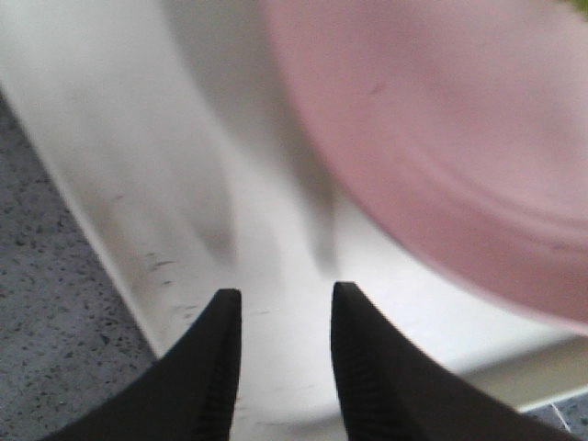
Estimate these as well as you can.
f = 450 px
Say which is nearer to the lens: the point at 479,16 or the point at 396,348.
Answer:
The point at 396,348
At what distance from the camera does the point at 277,93 appear?
Answer:
13.8cm
Check which of the point at 498,256 and the point at 210,160 is farther from the camera.
Answer:
The point at 210,160
How much larger is the depth of the point at 208,282 than that of the point at 498,77?
Answer:
3.2cm
Q: distance between the point at 498,77 and the point at 498,256?
Answer:
5.0cm
